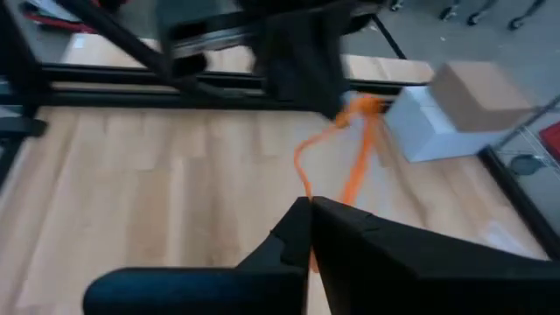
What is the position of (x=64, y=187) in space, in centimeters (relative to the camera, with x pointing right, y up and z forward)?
(-26.5, -3.4, 34.3)

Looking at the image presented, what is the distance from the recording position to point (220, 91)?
465 mm

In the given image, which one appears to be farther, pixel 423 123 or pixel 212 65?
pixel 212 65

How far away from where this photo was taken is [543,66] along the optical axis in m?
2.59

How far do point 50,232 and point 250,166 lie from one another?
0.24 metres

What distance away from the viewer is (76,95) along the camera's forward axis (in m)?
0.41

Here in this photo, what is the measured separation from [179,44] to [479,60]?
2.97 meters

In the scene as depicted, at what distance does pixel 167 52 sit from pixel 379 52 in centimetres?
219.9

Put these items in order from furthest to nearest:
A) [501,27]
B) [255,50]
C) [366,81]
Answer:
1. [501,27]
2. [366,81]
3. [255,50]

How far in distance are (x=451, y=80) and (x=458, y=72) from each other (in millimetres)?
17

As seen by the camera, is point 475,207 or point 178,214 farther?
point 475,207

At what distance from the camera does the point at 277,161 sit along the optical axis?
1.412ft

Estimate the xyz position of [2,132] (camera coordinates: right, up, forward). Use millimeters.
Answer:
(-359, 35, 362)

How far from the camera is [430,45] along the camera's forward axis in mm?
2403

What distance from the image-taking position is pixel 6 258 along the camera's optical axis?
0.29 metres

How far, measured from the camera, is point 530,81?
93.36 inches

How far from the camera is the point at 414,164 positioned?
48.3cm
